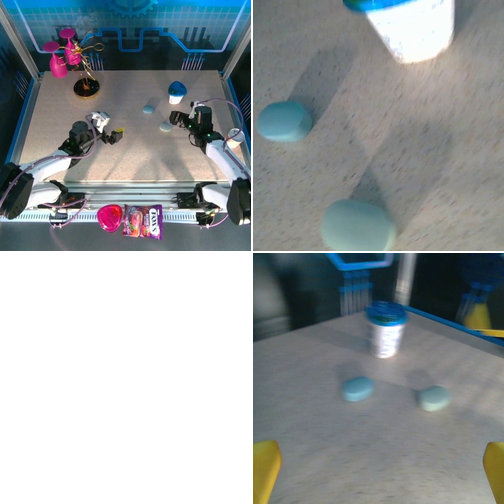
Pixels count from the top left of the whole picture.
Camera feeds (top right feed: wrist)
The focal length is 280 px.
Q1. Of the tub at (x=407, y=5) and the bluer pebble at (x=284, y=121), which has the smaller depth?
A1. the tub

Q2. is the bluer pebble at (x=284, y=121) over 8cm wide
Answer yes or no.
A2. no

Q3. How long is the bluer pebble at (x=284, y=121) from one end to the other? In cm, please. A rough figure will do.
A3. 6cm

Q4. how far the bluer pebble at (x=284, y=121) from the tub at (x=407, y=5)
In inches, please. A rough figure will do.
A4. 6in

